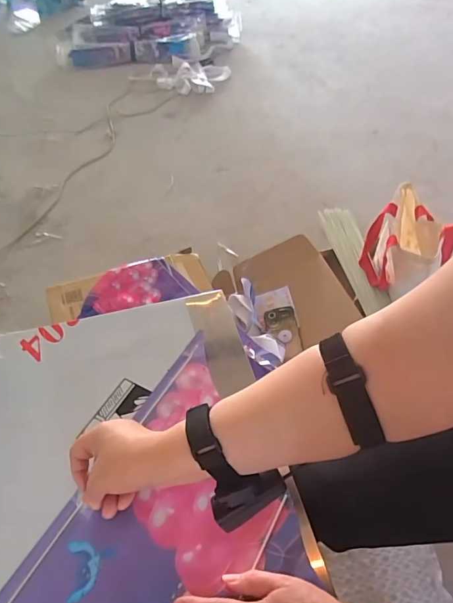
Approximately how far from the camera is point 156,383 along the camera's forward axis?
52.7cm

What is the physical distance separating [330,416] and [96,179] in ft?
4.37

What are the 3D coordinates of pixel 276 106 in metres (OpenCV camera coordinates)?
(0.206, -0.810, 1.814)

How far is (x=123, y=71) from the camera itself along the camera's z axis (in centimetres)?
191.2

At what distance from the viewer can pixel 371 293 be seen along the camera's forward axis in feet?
3.54

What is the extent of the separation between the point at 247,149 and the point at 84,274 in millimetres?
816

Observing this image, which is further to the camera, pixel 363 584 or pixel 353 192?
pixel 353 192

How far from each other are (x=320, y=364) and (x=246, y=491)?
13.2 centimetres

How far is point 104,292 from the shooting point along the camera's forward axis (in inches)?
40.21

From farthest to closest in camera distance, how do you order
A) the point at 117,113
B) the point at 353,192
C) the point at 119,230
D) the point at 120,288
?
the point at 117,113
the point at 353,192
the point at 119,230
the point at 120,288

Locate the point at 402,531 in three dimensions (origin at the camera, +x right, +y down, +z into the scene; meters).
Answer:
(0.202, 0.265, 0.475)

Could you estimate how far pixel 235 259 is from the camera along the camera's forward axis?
1.26 m

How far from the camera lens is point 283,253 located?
3.914 feet

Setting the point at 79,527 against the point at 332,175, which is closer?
the point at 79,527

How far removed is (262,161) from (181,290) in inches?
31.81

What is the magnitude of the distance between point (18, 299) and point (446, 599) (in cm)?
119.6

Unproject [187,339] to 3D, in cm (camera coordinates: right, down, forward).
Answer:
(-5.3, 5.3, 57.1)

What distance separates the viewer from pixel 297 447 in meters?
0.34

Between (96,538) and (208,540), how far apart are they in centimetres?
11.3

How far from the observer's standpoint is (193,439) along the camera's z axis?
1.186 ft

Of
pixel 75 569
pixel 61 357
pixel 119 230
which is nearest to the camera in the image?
pixel 75 569

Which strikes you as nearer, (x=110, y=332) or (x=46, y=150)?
(x=110, y=332)

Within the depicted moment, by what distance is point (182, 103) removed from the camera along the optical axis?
1776 millimetres
